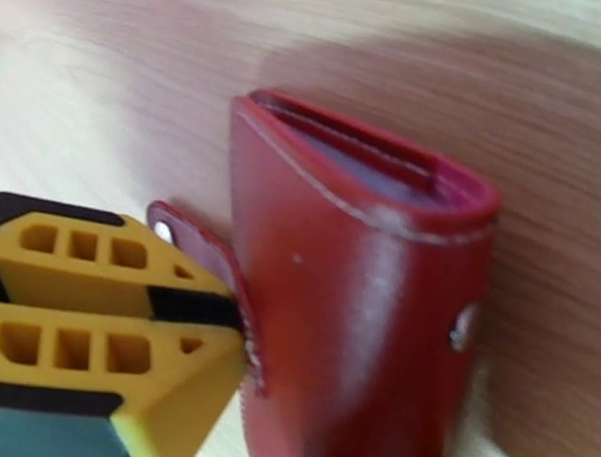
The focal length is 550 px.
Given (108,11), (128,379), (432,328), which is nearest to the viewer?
(432,328)

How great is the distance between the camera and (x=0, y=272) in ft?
0.371

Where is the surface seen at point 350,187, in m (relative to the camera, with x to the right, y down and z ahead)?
(0.007, -0.005, 0.073)

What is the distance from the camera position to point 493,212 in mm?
67

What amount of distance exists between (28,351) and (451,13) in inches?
4.10

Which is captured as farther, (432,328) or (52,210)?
(52,210)

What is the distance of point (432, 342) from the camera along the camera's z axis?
72mm

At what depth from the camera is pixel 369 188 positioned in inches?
2.84

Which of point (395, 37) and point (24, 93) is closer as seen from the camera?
point (395, 37)

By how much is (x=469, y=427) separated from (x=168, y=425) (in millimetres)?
60

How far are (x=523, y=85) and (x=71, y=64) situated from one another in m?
0.213

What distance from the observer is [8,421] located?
0.281 ft

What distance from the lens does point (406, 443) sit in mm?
81

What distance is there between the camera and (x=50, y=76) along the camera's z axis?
0.258m

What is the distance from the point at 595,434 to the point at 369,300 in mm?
48

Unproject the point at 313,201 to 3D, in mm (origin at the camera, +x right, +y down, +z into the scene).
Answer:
(2, -4, 82)

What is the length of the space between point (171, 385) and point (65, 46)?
19.1 centimetres

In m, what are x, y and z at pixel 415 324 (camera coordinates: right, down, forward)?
(0.015, 0.013, 0.071)

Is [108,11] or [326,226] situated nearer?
[326,226]

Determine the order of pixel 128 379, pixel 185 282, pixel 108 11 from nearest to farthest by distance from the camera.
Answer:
pixel 128 379, pixel 185 282, pixel 108 11

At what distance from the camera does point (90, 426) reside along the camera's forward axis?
0.299 ft

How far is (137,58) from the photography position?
17.0 cm

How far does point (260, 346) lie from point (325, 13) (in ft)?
0.234
